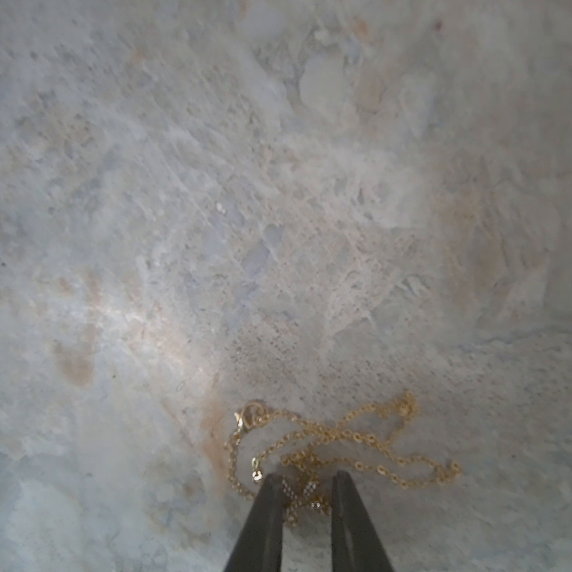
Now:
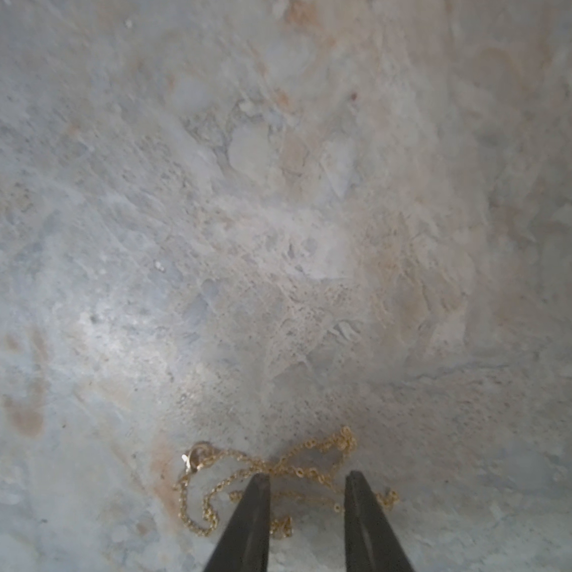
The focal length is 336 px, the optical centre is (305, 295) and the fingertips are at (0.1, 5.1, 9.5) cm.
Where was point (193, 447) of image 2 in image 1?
[246, 405]
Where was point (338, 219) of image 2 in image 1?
[413, 163]
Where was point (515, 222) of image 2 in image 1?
out of view
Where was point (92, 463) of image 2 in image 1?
[141, 416]
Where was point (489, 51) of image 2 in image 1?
out of view
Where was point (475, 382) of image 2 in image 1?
[552, 349]
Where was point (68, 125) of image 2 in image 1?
[132, 53]
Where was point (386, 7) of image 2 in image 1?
out of view
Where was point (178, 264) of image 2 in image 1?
[240, 207]
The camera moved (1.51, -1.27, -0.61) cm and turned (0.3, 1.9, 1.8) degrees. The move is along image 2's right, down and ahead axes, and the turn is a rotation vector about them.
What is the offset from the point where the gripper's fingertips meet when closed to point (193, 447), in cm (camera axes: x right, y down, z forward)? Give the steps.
Same point in image 1: (246, 405)
Lens distortion: small
Without the rotation = (246, 405) rotated by (-0.3, -1.9, -1.8) degrees = (238, 410)
Disparity in x = 238 − 193 = 45 px
Pixels from centre = 238 − 305 = -67 px
Depth = (focal length × move right − pixels from centre × move ahead) ÷ disparity = (336 × 1.51 − (-67) × (-0.61)) ÷ 45 = (507.36 − 40.87) ÷ 45 = 466.49 ÷ 45 = 10.4 cm
Right of the camera ≈ -3.5 cm
Down from the camera ≈ 4.4 cm
Offset = (right, down, depth) − fingertips = (-3.5, 4.4, 10.4) − (0.1, 5.1, 9.5) = (-3.6, -0.7, 0.9) cm
Between the fingers? maybe
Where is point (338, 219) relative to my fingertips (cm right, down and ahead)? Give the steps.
Same point in image 1: (413, 163)
Lens distortion: small
Without the rotation = (413, 163) rotated by (-0.3, -1.9, -1.8) degrees = (397, 163)
Disparity in x = 397 − 338 = 59 px
Pixels from centre = 397 − 305 = 92 px
Depth = (focal length × move right − pixels from centre × move ahead) ÷ disparity = (336 × 1.51 − 92 × (-0.61)) ÷ 59 = (507.36 − (-56.12)) ÷ 59 = 563.48 ÷ 59 = 9.6 cm
Right of the camera ≈ 0.9 cm
Down from the camera ≈ -2.0 cm
Offset = (right, down, depth) − fingertips = (0.9, -2.0, 9.6) − (0.1, 5.1, 9.5) = (0.8, -7.1, 0.1) cm
Between the fingers? no
